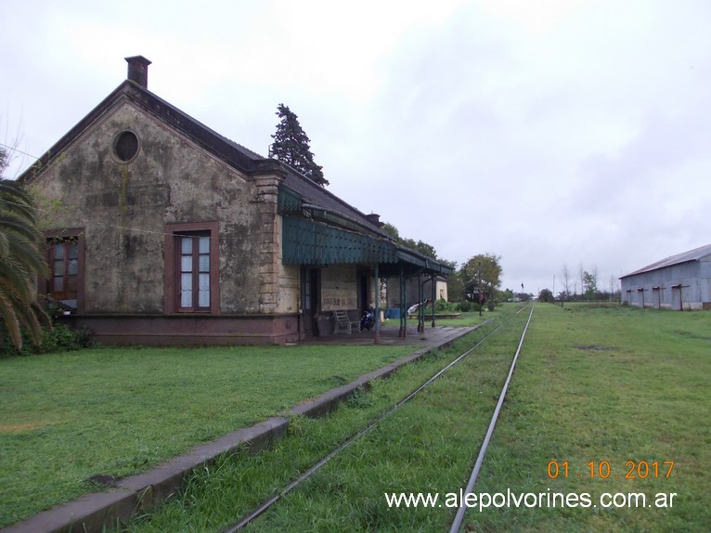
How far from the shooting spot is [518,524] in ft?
12.3

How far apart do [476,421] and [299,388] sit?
266 centimetres

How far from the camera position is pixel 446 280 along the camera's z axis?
222 ft

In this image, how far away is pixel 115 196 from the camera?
52.6 ft

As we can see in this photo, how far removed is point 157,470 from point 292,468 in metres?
1.22

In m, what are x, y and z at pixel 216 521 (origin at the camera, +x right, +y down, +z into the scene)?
(-1.00, 1.83, 3.77)

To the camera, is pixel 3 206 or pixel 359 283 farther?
pixel 359 283

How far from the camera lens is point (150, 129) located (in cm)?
1583

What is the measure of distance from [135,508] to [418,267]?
613 inches

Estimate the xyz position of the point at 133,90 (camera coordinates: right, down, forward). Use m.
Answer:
(-6.76, -5.35, 15.94)

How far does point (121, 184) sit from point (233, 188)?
12.6 feet

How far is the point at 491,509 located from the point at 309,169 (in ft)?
134

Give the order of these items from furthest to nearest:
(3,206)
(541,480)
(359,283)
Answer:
1. (359,283)
2. (3,206)
3. (541,480)

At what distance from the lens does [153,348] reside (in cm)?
1475

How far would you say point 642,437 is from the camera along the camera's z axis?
5727 mm

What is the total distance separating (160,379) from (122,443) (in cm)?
412

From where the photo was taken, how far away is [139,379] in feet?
29.3

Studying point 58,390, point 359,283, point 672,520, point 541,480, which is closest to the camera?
point 672,520

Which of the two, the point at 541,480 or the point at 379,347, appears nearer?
the point at 541,480

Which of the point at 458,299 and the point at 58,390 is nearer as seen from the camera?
the point at 58,390

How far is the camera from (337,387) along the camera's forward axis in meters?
8.05

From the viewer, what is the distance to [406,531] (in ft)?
11.8

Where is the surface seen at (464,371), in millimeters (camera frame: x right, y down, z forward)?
(2209, 2134, 10617)
